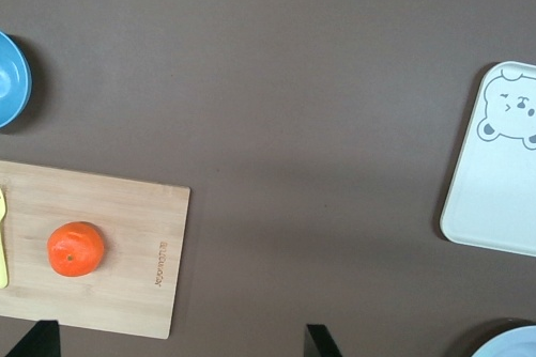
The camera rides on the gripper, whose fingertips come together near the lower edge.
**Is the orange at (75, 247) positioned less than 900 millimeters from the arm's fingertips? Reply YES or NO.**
YES

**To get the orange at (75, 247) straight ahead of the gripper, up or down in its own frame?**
down

